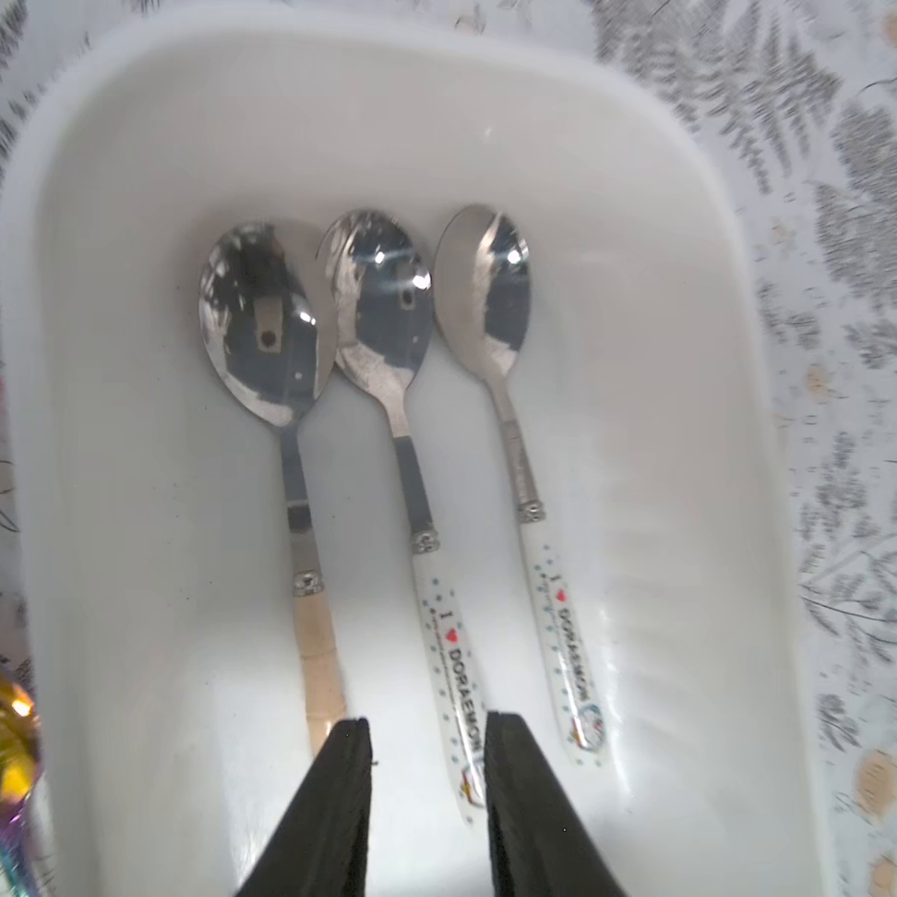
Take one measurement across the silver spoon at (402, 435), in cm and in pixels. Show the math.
Physical size: about 18.2 cm
Opposite edges: (366, 211), (464, 818)
Size in the image = sqrt((464 - 366)^2 + (818 - 211)^2) = 615 px
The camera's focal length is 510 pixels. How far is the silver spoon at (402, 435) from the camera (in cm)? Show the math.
Distance = focal length * physical size / size in the image = 510 * 18.2 / 615 = 15.1 cm
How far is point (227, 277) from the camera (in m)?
0.141
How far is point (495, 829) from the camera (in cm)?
8.8
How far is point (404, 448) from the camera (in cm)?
16.2
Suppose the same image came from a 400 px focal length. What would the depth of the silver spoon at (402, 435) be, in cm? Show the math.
Distance = focal length * physical size / size in the image = 400 * 18.2 / 615 = 11.8 cm
